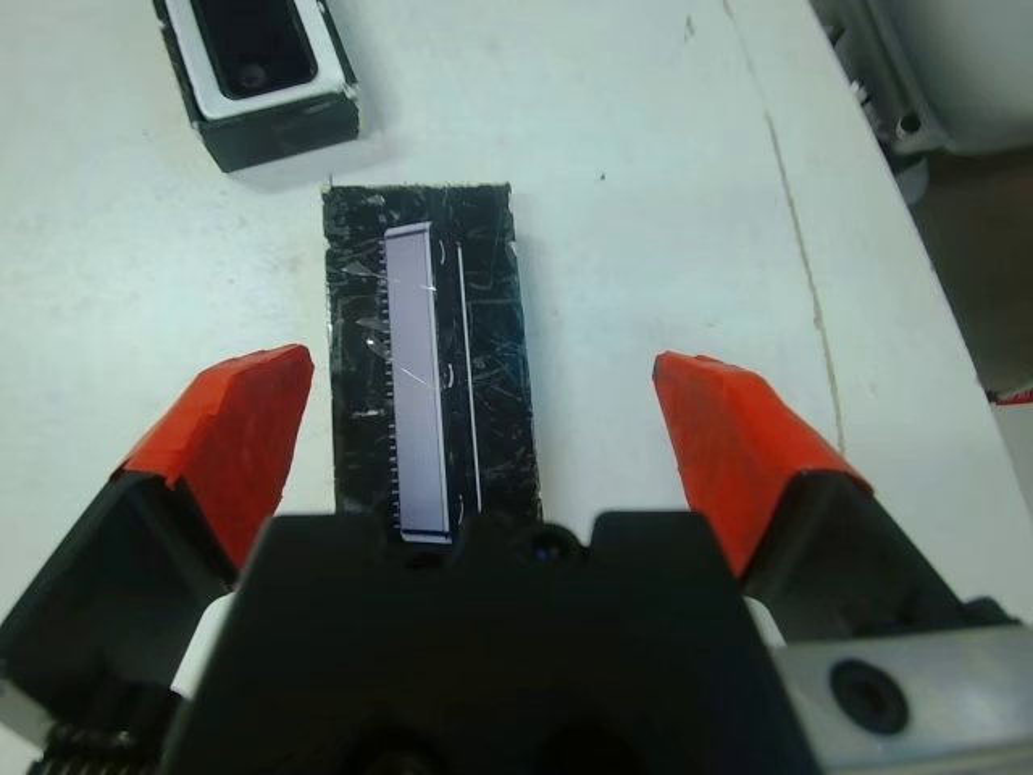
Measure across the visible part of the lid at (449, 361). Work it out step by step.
Physical span ≈ 5.2 cm
Endpoints: (334, 366), (526, 358)
Span in the image = sqrt((526 - 334)^2 + (366 - 358)^2) = 192 px
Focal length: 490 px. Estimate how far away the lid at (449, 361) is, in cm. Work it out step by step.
Distance = focal length * physical span / span in the image = 490 * 5.2 / 192 = 13.3 cm
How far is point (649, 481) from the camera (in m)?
0.17
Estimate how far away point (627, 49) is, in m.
0.19
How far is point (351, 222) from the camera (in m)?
0.14
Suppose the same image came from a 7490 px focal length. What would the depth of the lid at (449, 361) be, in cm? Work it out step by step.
Distance = focal length * physical span / span in the image = 7490 * 5.2 / 192 = 202.9 cm
